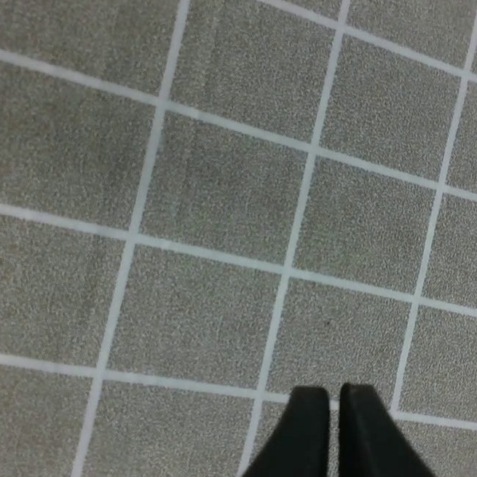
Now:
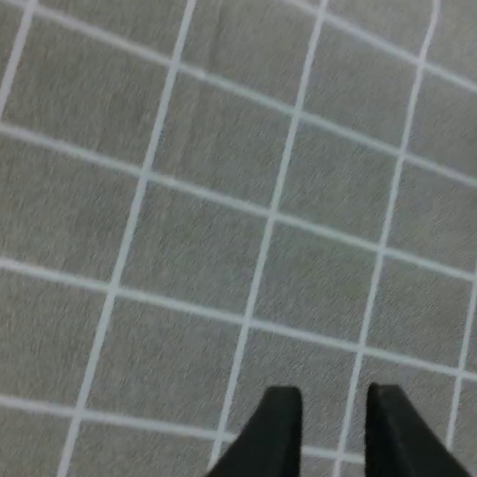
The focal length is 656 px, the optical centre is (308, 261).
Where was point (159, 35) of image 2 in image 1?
out of view
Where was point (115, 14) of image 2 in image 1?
out of view
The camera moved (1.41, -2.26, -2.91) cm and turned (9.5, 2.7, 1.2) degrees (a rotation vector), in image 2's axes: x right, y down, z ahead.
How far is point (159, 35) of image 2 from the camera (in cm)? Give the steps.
Same point in image 1: out of view, so can't triangulate
Depth by eye ≈ 23.6 cm
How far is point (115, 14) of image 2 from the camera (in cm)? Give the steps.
Same point in image 1: out of view, so can't triangulate
Depth by eye ≈ 23.0 cm
